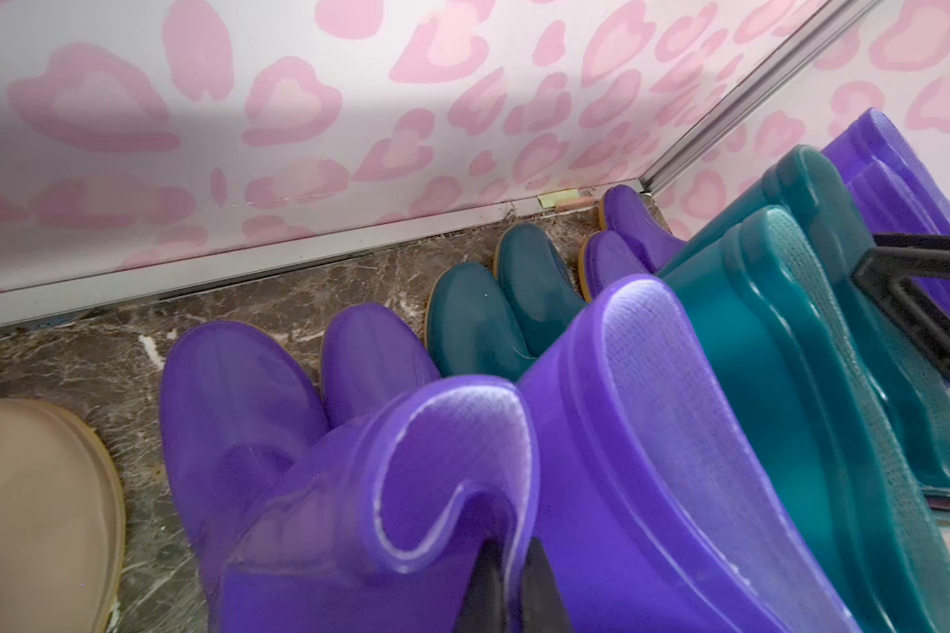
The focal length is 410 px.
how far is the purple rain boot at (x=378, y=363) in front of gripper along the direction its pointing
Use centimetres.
19.3
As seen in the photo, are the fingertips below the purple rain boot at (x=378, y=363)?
yes
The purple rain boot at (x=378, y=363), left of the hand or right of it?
left
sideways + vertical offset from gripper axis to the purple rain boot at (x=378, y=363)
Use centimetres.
left: 9.5, down: 7.0
